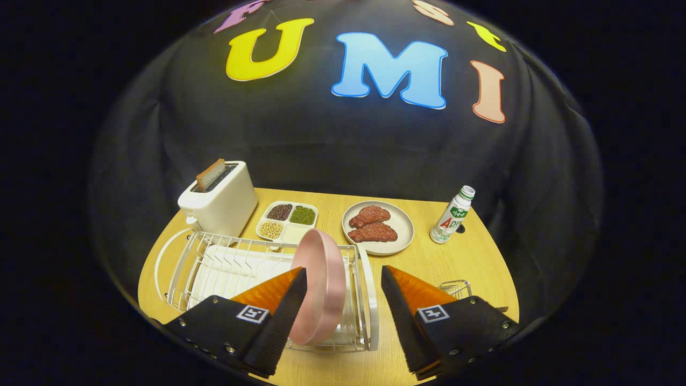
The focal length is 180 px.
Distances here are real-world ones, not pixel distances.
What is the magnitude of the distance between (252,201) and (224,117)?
0.362m

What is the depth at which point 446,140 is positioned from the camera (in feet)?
1.607

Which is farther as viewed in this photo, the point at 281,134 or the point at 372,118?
the point at 281,134

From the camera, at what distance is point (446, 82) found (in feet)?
1.196

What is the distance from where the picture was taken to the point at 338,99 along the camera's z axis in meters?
0.447

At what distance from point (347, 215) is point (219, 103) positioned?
24.79 inches

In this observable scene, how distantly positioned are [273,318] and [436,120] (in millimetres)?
611

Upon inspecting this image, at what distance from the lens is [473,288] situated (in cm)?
28.4

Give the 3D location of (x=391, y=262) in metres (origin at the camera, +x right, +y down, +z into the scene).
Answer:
(0.118, 0.192, 0.385)

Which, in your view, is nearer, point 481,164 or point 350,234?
point 350,234

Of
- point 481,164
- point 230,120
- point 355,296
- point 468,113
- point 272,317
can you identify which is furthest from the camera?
point 481,164

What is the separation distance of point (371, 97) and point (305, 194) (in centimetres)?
42.5

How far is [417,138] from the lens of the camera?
501mm

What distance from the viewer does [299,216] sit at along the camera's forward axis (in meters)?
0.486

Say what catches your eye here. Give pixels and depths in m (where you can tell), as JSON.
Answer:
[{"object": "small white bottle", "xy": [452, 216], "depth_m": 0.369}, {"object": "pink plate", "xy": [320, 287]}, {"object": "white toaster", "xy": [219, 203], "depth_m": 0.331}, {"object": "divided tray", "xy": [287, 222], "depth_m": 0.460}, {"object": "round beige dish", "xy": [400, 227], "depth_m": 0.477}, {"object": "white wire dish rack", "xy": [225, 268]}]

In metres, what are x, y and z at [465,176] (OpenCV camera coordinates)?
(0.472, -0.079, 0.560)

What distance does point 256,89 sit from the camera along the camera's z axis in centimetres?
41.4

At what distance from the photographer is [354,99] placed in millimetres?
444
